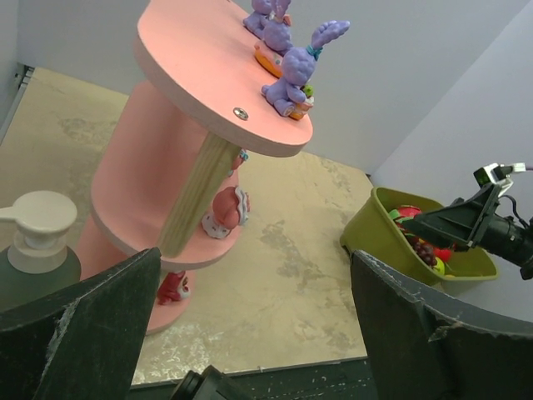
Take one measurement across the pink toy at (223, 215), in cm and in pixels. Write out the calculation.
Real size ≈ 6.7 cm
Opposite edges: (206, 233), (246, 193)
Size in the image = √((246 - 206)² + (233 - 193)²) = 57 px
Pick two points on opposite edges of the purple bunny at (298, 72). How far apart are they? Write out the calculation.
Real size ≈ 8.6 cm
Opposite edges: (274, 107), (335, 20)
Size in the image = √((335 - 274)² + (107 - 20)²) = 106 px
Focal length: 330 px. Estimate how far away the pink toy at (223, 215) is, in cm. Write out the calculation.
Depth = focal length · real size / size in the image = 330 · 6.7 / 57 = 38.8 cm
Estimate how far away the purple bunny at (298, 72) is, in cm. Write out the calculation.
Depth = focal length · real size / size in the image = 330 · 8.6 / 106 = 26.8 cm
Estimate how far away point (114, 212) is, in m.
0.333
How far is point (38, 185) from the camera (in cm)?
52.7
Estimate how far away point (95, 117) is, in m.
0.716
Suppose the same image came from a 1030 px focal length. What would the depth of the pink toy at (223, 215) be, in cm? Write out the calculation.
Depth = focal length · real size / size in the image = 1030 · 6.7 / 57 = 121.1 cm
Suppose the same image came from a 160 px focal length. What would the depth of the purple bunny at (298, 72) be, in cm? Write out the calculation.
Depth = focal length · real size / size in the image = 160 · 8.6 / 106 = 13.0 cm
